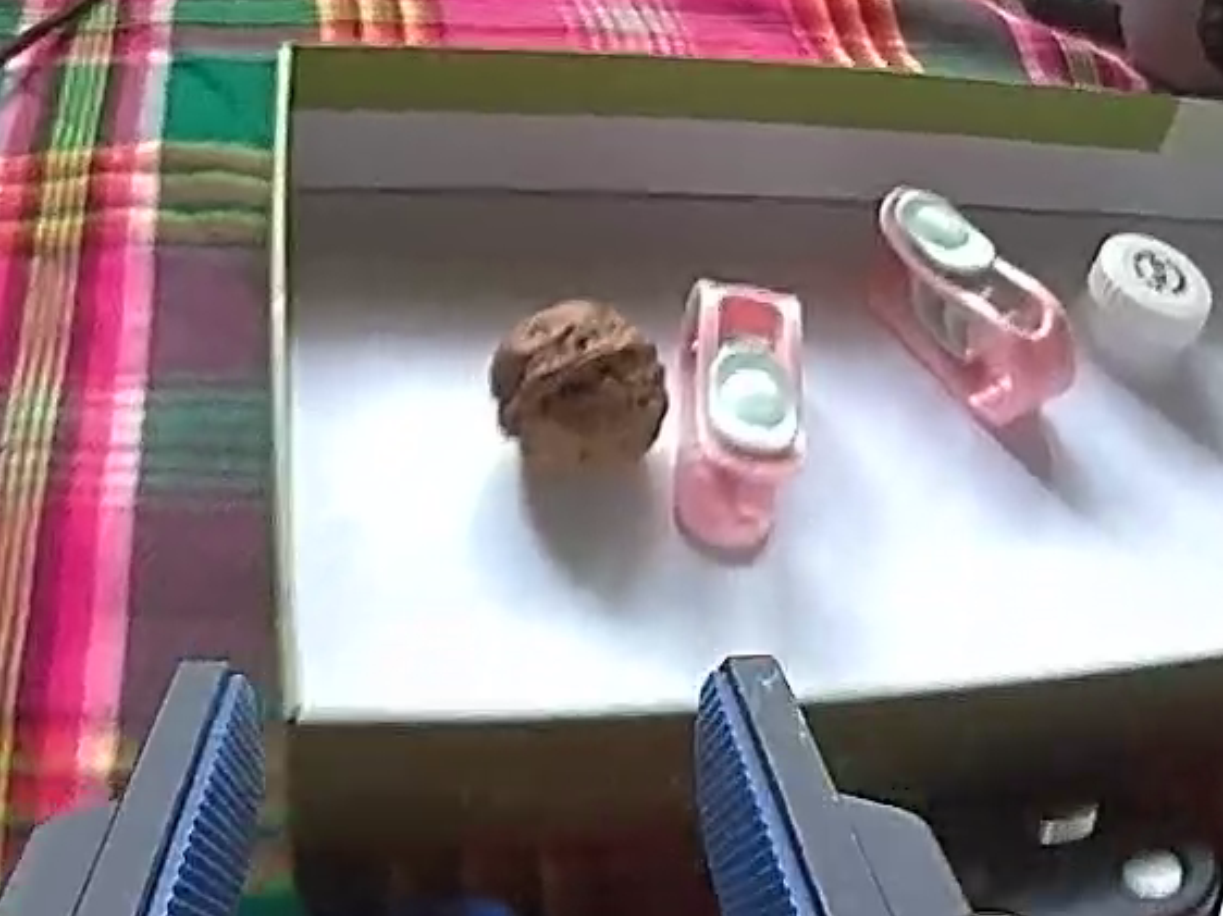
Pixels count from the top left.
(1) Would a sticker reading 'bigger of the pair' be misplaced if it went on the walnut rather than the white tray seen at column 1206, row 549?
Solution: yes
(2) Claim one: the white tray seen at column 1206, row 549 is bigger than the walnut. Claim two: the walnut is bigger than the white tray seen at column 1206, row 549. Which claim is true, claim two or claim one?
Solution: claim one
